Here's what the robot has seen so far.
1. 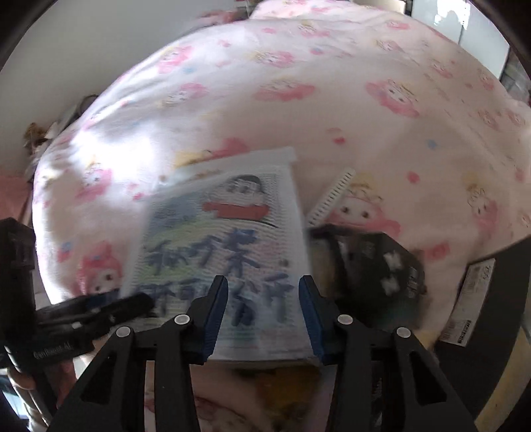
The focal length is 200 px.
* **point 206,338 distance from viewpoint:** 7 cm
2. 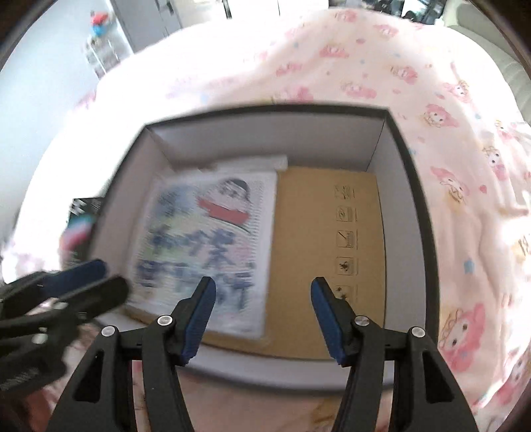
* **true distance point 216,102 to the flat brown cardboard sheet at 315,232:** 31 cm
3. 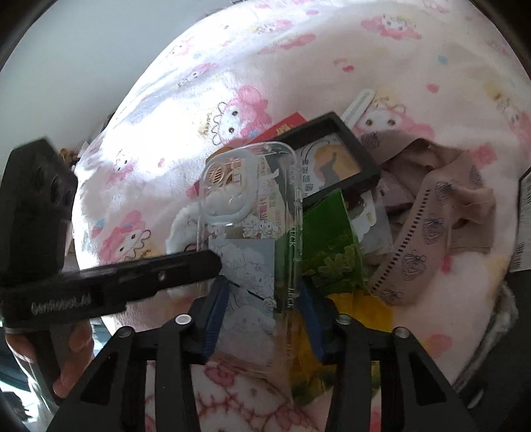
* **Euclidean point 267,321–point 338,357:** 5 cm
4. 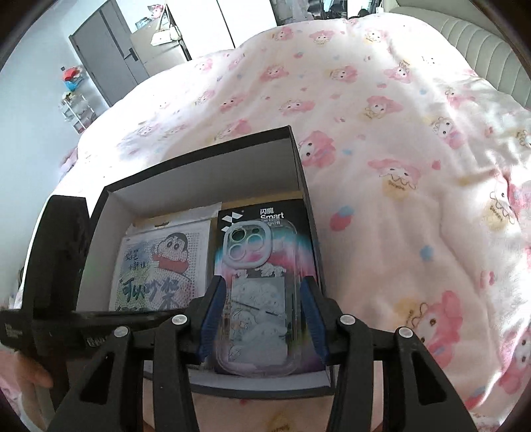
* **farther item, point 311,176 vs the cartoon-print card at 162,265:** Point 311,176
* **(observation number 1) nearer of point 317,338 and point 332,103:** Point 317,338
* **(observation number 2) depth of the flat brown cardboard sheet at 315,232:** 20 cm
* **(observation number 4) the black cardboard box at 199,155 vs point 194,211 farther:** Point 194,211
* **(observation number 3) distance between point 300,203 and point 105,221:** 26 cm
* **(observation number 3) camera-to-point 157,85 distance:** 30 cm
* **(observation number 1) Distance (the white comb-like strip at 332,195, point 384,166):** 7 cm
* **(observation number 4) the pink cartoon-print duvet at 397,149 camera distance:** 25 cm
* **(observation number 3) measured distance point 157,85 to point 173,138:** 21 cm
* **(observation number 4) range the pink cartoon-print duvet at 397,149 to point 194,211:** 32 cm
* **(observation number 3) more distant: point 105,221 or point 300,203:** Point 105,221
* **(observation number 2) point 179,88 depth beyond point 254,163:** 15 cm
